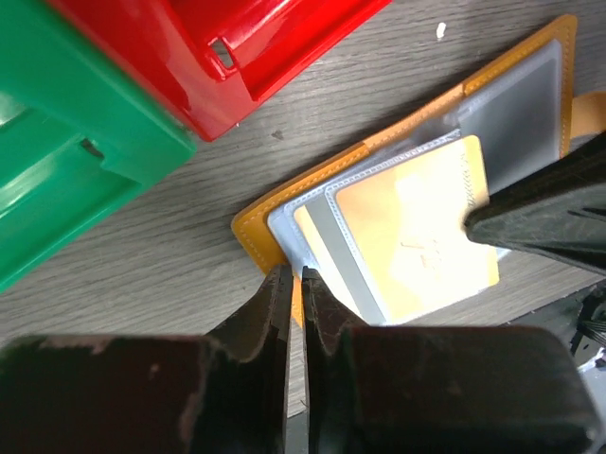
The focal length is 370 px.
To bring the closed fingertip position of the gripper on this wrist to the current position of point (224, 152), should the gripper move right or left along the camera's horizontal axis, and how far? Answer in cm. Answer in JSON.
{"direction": "left", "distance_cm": 2.3}

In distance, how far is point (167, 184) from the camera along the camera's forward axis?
0.400 feet

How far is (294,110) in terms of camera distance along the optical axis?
0.413ft

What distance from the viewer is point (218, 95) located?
71mm

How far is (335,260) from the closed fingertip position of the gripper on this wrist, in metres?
0.017

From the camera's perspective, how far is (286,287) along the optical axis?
0.386 ft

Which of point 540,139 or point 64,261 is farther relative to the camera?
point 540,139

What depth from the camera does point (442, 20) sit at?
0.130 meters

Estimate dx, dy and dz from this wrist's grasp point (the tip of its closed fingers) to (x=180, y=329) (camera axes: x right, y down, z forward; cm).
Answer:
(-4.8, 2.3, 0.4)

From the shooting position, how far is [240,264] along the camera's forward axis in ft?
0.488

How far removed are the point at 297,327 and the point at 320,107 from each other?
0.104 meters

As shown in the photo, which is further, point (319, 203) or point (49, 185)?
point (319, 203)

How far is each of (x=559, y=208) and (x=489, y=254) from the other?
1.58 inches

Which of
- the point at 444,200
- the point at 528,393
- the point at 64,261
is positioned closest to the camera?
the point at 528,393

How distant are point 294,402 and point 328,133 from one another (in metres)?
0.153

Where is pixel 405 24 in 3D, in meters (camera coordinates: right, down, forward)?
(0.035, -0.070, 0.126)

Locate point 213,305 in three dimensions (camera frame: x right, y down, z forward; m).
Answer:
(-0.037, 0.032, 0.154)

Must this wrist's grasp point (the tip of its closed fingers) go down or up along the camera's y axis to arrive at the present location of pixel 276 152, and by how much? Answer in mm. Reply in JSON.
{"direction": "up", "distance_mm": 45}

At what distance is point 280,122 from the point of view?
12.6 cm

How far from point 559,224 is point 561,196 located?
0.046 feet

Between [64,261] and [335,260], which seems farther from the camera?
[335,260]

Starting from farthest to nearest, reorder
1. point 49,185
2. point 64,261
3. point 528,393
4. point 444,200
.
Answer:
point 444,200
point 64,261
point 49,185
point 528,393

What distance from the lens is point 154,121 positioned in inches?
2.62

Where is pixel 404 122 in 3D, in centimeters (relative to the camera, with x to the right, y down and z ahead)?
(3.7, -4.0, 13.7)

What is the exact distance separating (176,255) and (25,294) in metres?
0.049

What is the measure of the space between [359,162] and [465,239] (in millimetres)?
60

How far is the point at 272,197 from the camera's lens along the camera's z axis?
0.440ft
